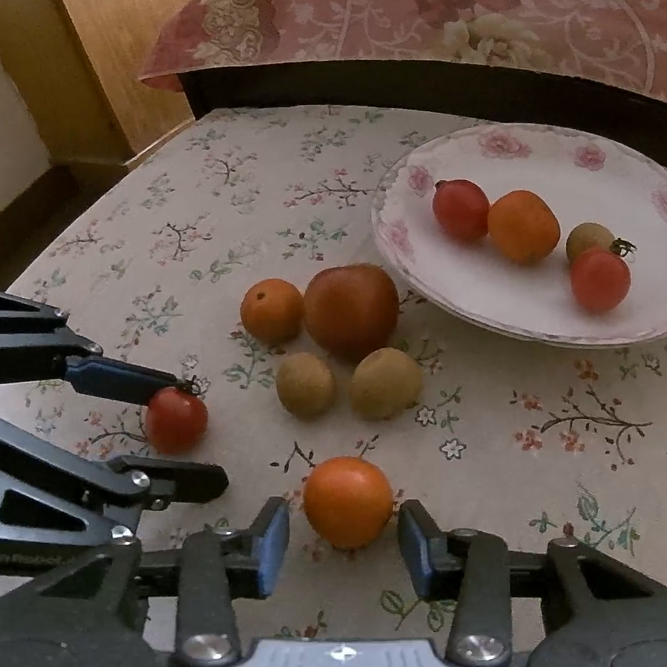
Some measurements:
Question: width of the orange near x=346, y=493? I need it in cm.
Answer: 2.8 cm

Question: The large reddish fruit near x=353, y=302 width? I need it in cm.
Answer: 4.0 cm

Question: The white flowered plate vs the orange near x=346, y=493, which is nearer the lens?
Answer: the orange

